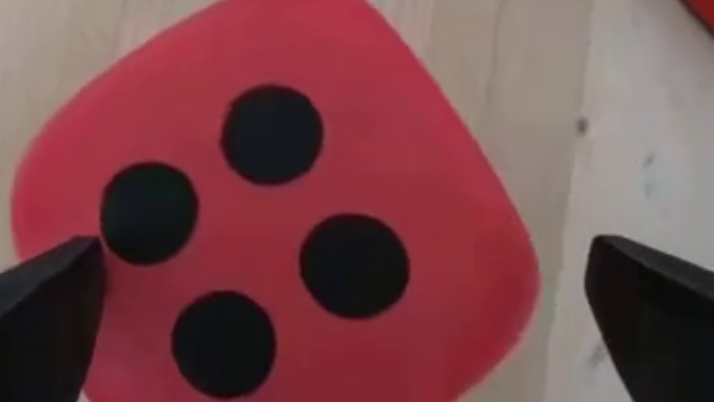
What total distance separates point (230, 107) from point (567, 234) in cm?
12.1

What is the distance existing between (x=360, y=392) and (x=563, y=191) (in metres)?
0.110

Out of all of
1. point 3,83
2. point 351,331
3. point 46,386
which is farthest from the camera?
point 3,83

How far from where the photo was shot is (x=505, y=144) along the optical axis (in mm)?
196

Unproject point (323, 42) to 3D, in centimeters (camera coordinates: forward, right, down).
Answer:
(10.8, -0.6, -2.6)

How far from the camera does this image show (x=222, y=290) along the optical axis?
106mm

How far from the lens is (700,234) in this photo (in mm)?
199

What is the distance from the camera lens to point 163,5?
0.629ft

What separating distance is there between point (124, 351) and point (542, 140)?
135mm

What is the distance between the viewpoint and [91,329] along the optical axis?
0.324 ft

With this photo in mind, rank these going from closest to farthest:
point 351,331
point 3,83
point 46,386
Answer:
1. point 46,386
2. point 351,331
3. point 3,83

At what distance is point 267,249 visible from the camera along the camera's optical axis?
10.7 cm

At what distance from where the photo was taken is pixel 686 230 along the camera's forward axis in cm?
19.8

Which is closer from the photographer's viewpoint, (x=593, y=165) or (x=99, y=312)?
(x=99, y=312)

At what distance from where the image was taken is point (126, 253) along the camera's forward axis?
107mm

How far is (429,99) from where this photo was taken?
0.361 feet

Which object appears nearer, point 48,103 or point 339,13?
point 339,13

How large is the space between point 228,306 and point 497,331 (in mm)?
43

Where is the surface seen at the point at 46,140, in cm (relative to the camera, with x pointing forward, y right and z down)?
(10.9, -5.4, -1.0)

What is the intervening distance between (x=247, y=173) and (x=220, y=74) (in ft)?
0.056

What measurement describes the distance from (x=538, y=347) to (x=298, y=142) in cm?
11.5

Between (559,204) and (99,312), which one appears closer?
(99,312)

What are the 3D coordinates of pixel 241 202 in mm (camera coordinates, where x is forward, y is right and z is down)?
(107, -19, 0)
